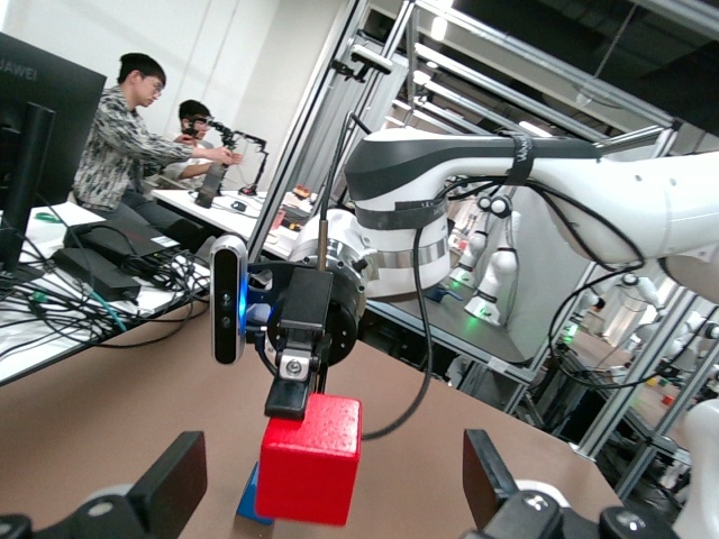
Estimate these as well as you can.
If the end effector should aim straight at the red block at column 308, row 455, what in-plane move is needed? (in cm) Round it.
2 centimeters to the left / 6 centimeters down
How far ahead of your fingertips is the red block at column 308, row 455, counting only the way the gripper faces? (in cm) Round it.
10 centimeters
